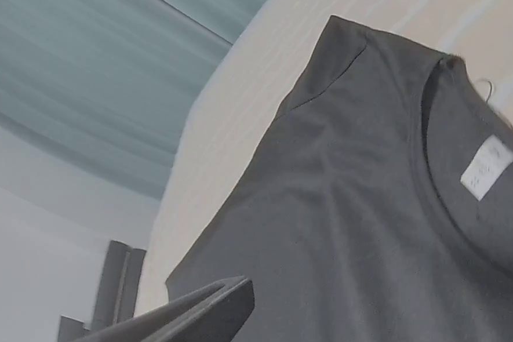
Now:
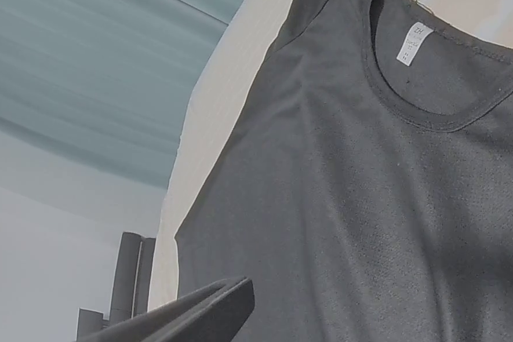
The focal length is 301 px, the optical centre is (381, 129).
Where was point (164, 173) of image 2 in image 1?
[156, 185]
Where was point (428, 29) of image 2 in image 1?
[510, 154]
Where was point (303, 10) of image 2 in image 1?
[325, 65]
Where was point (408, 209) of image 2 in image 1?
out of view
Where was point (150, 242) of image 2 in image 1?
[138, 253]
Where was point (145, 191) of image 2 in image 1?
[135, 200]
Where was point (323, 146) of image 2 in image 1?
[357, 269]
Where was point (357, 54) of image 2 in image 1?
[403, 153]
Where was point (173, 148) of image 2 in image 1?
[167, 160]
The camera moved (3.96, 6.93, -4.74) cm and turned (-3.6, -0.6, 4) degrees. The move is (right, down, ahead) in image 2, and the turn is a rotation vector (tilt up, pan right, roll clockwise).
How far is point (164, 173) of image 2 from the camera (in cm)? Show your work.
Same point in image 1: (156, 185)
Lens distortion: too large to triangulate
Estimated depth ≈ 218.2 cm
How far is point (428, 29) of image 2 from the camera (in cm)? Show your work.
Same point in image 1: (510, 154)
Lens distortion: too large to triangulate
Estimated depth ≈ 20.7 cm
